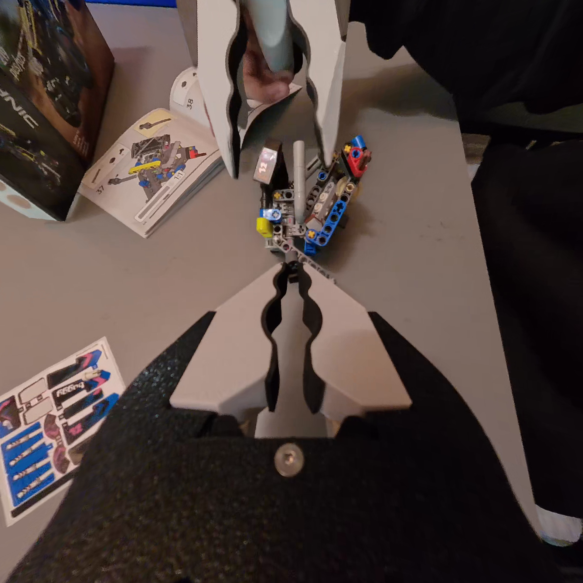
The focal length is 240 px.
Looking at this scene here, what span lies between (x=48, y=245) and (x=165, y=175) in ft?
0.391

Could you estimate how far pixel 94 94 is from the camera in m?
0.266

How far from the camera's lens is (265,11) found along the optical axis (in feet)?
0.529

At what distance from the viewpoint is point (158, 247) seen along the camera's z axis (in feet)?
0.712

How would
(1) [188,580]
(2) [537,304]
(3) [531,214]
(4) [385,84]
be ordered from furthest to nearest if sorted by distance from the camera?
(4) [385,84], (3) [531,214], (2) [537,304], (1) [188,580]

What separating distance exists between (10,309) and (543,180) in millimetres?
452

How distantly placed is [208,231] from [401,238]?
0.175m

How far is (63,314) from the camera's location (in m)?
0.193

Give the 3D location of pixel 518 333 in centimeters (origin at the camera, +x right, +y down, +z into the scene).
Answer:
(17.4, 3.2, 18.7)

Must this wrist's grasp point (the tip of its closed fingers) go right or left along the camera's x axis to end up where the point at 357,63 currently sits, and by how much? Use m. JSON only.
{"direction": "right", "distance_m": 0.086}

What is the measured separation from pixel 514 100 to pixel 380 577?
0.376 m

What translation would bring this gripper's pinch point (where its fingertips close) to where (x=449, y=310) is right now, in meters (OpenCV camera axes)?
(0.126, 0.030, 0.042)

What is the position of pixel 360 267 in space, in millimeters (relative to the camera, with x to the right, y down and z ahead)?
(59, -21, 210)

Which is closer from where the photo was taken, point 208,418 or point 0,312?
point 208,418

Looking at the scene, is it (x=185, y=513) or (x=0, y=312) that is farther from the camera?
(x=0, y=312)

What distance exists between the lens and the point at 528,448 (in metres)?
0.172

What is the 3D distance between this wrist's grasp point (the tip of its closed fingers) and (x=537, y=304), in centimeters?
18.2

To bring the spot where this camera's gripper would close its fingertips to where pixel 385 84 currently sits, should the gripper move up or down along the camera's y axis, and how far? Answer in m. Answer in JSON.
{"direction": "up", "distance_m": 0.242}

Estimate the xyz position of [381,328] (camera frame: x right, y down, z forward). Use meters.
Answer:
(0.033, 0.013, 0.089)

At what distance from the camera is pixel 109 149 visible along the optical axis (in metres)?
0.250

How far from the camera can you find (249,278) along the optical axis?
0.676ft

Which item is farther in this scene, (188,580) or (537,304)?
(537,304)

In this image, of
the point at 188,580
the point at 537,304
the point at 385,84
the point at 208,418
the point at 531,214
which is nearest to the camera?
the point at 188,580

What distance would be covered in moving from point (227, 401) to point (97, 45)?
1.423ft

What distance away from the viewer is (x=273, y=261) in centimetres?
21.2

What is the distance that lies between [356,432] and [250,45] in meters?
0.268

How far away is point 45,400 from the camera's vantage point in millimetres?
170
